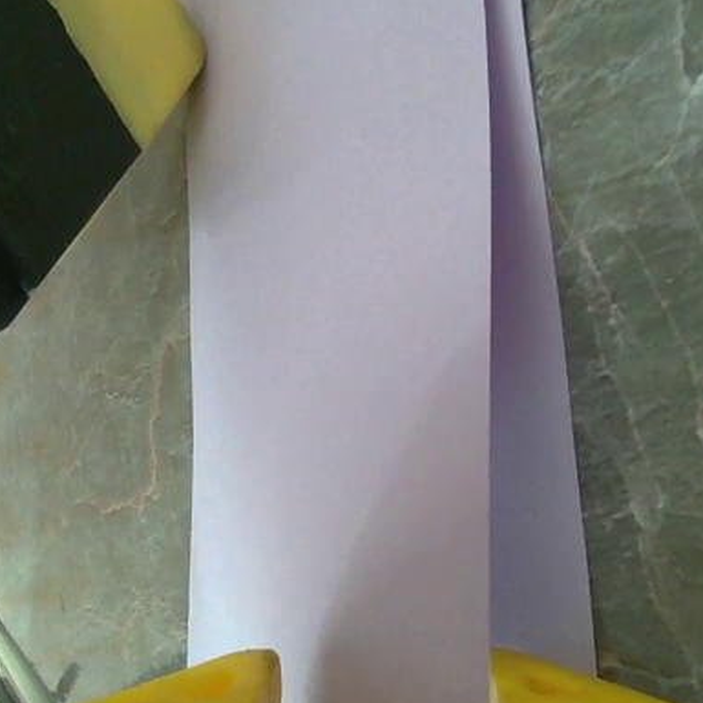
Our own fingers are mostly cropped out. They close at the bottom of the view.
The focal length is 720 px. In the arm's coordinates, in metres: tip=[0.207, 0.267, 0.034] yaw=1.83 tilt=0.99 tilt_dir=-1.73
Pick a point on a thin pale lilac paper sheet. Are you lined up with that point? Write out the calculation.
Thin pale lilac paper sheet: at (351, 512)
Where the gripper would land, going straight down: (482, 647)
Error right in the picture ≈ -0.032 m
Error up in the picture ≈ 0.014 m
Picture right, in the arm's axes = (cos(yaw), sin(yaw)) = (cos(1.83), sin(1.83)) = (-0.256, 0.967)
Picture up, in the arm's axes = (-sin(yaw), cos(yaw)) = (-0.967, -0.256)
Move = error right * picture right + error up * picture up = -0.032 * (-0.256, 0.967) + 0.014 * (-0.967, -0.256) = (-0.005, -0.035) m
Goal = tip + move = (0.207, 0.267) + (-0.005, -0.035) = (0.202, 0.232) m
Distance to move = sqrt((-0.005)^2 + (-0.035)^2) = 0.035 m
Lined up (within 0.02 m)? 0.035 >= 0.02, so no
